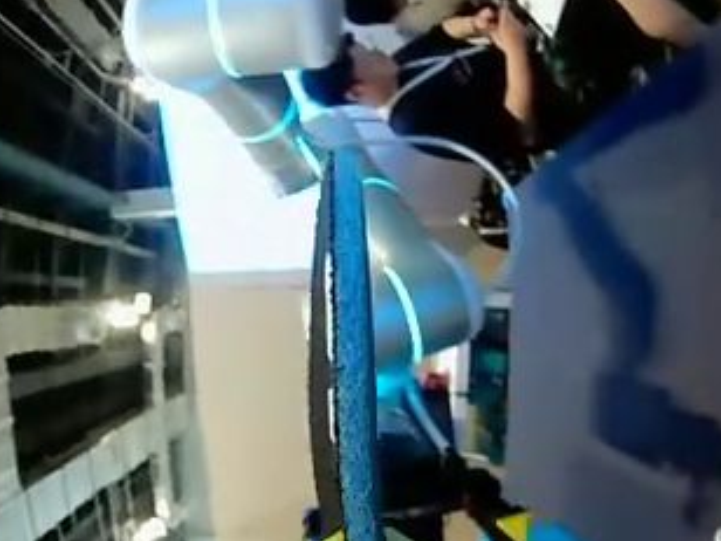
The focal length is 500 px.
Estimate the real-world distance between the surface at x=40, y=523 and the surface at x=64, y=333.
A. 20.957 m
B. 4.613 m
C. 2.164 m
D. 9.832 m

C

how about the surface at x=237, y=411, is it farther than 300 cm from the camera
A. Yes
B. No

B

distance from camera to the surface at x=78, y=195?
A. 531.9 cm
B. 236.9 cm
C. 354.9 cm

A

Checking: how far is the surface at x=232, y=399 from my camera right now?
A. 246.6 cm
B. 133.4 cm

A

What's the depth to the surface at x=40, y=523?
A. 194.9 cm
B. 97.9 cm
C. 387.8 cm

C

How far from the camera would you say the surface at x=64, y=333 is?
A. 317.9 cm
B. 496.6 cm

B

